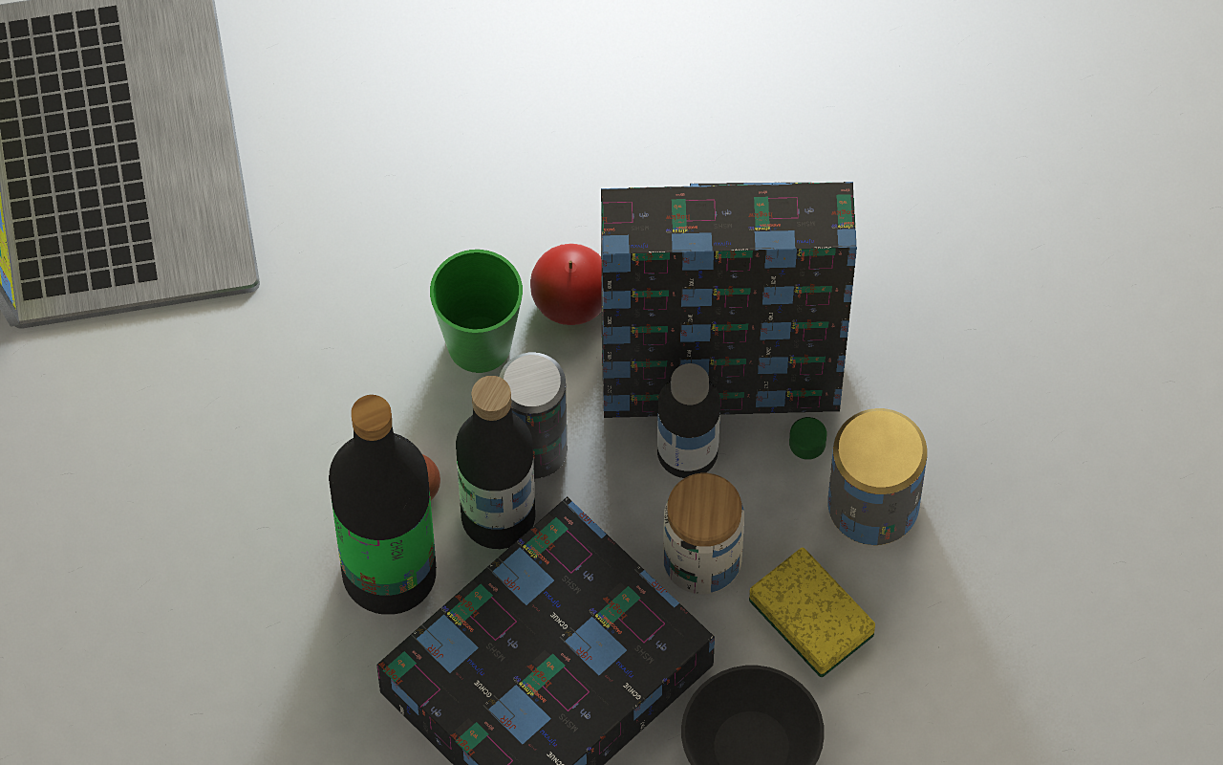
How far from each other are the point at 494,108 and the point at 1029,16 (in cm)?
46.2

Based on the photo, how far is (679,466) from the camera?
12.177ft

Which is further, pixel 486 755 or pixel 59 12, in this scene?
pixel 59 12

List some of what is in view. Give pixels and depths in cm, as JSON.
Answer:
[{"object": "can", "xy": [876, 476], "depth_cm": 361.2}, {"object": "box", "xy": [547, 653], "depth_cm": 360.0}]

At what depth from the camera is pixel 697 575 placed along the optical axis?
364.7 centimetres

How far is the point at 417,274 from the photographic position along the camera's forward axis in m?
3.810

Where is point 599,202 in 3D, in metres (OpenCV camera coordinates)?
(-0.010, -0.150, 3.839)

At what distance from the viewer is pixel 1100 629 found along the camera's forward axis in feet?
12.057

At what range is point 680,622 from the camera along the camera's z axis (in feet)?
11.848

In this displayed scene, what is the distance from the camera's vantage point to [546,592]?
3.622m

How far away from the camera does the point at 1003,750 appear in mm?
3632

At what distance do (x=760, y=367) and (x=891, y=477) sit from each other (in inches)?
5.83

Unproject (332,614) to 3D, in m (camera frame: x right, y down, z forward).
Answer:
(-0.223, 0.185, 3.681)

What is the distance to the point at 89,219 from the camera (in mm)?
3818

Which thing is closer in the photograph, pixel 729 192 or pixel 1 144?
pixel 729 192

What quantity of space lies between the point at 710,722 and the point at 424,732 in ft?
0.738

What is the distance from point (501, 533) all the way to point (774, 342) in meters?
0.267
